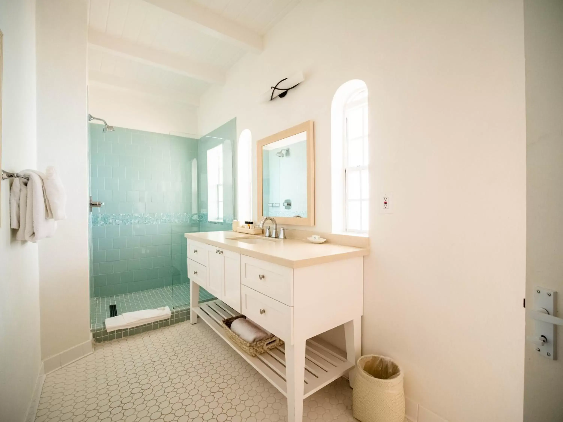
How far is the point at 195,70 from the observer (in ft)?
9.72

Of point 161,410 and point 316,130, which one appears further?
point 316,130

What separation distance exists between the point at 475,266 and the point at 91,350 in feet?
9.11

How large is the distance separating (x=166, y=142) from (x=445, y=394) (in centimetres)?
381

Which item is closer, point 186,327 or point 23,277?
point 23,277

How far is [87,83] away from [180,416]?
3645 mm

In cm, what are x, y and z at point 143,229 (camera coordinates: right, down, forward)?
(-189, 26, 348)

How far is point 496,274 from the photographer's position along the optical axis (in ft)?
3.65

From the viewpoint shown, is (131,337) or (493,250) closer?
(493,250)

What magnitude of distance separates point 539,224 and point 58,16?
118 inches

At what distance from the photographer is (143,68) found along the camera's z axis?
10.1 ft

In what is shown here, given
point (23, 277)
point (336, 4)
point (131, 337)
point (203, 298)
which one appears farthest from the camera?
point (203, 298)

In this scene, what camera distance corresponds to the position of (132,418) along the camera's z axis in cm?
142

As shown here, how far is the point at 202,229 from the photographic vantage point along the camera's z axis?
3.24 meters

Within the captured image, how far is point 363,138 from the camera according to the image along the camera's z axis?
1.88 meters

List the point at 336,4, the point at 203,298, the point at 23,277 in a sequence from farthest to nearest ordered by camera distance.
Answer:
the point at 203,298, the point at 336,4, the point at 23,277

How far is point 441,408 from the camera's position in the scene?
1.28m

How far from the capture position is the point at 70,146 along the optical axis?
6.44 ft

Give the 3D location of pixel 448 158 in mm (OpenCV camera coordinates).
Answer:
(824, -260, 1251)

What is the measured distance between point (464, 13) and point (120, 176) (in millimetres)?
3737

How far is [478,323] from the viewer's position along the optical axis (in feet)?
3.82

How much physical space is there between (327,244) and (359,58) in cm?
126

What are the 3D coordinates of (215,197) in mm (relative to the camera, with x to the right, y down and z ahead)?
(-853, -168, 3254)
